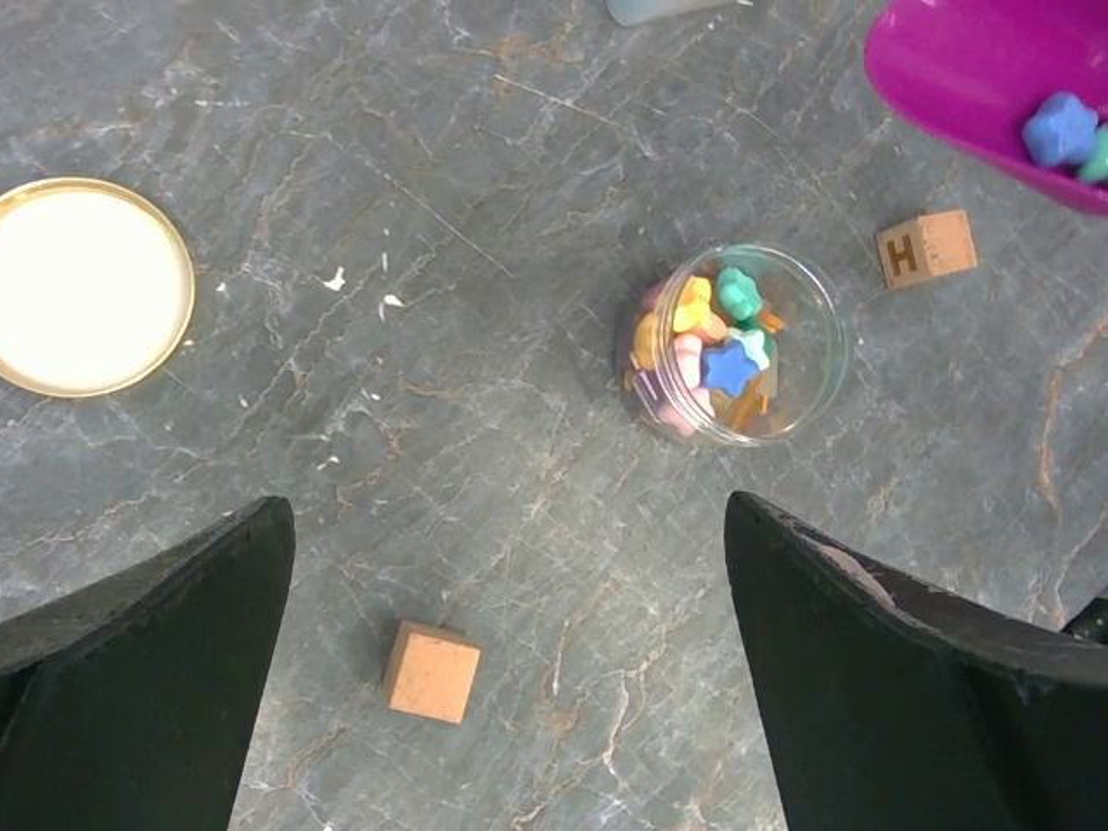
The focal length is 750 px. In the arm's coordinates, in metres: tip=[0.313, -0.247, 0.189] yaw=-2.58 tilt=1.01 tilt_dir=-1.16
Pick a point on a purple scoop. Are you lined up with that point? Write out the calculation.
Purple scoop: pixel (970, 59)
Where the gripper would land if lowered straight down: (419, 507)
Offset right in the image: about 0.166 m
Offset up in the image: about 0.144 m
Image right, in the arm's axes = (cos(yaw), sin(yaw)) = (cos(-2.58), sin(-2.58)) = (-0.846, -0.533)
Image up, in the arm's axes = (-sin(yaw), cos(yaw)) = (0.533, -0.846)
Move = offset right * image right + offset up * image up = 0.166 * (-0.846, -0.533) + 0.144 * (0.533, -0.846) = (-0.064, -0.210) m
New position = tip + move = (0.313, -0.247) + (-0.064, -0.210) = (0.249, -0.457) m
Length of the move = sqrt((-0.064)^2 + (-0.210)^2) = 0.220 m
Lined up (within 0.02 m)? 0.220 >= 0.02, so no
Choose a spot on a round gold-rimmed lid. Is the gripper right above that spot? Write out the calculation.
Round gold-rimmed lid: pixel (73, 289)
Where the gripper would land if lowered straight down: (419, 507)
Offset right in the image: about -0.137 m
Offset up in the image: about 0.086 m
Image right, in the arm's axes = (cos(yaw), sin(yaw)) = (cos(-2.58), sin(-2.58)) = (-0.846, -0.533)
Image up, in the arm's axes = (-sin(yaw), cos(yaw)) = (0.533, -0.846)
Move = offset right * image right + offset up * image up = -0.137 * (-0.846, -0.533) + 0.086 * (0.533, -0.846) = (0.162, 0.000) m
New position = tip + move = (0.313, -0.247) + (0.162, 0.000) = (0.475, -0.247) m
Length of the move = sqrt(0.162^2 + 0.000^2) = 0.162 m
Lined up (within 0.02 m)? 0.162 >= 0.02, so no
